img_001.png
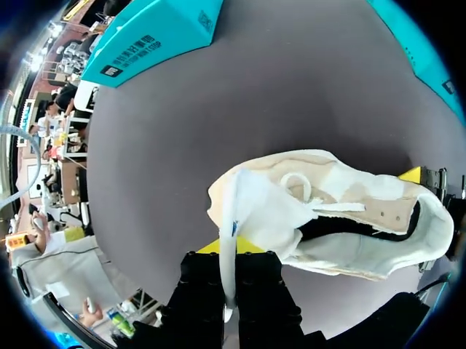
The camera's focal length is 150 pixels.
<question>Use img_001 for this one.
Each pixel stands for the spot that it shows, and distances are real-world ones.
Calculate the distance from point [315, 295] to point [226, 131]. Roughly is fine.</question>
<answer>It's about 29 cm.</answer>
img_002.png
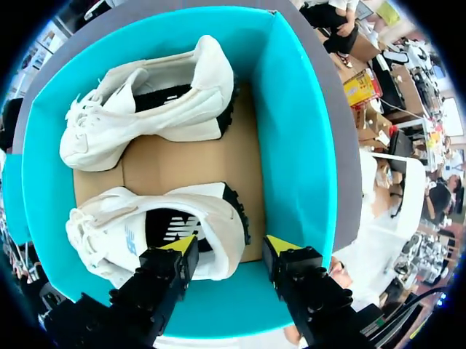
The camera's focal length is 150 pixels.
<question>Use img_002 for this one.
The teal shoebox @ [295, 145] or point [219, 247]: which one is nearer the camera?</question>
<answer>point [219, 247]</answer>
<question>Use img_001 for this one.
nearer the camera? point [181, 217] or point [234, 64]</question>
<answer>Point [234, 64] is in front.</answer>
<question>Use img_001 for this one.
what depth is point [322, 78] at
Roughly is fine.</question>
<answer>Looks like 15 cm.</answer>
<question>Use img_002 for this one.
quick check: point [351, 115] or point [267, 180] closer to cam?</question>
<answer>Point [267, 180] is the nearer one.</answer>
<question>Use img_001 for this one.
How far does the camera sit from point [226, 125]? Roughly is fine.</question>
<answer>Point [226, 125] sits about 20 cm away.</answer>
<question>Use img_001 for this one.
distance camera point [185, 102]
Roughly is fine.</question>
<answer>Depth: 22 cm.</answer>
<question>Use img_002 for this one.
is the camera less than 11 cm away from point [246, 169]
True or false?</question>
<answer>False.</answer>
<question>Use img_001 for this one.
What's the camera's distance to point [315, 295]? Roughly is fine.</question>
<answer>Roughly 16 cm.</answer>
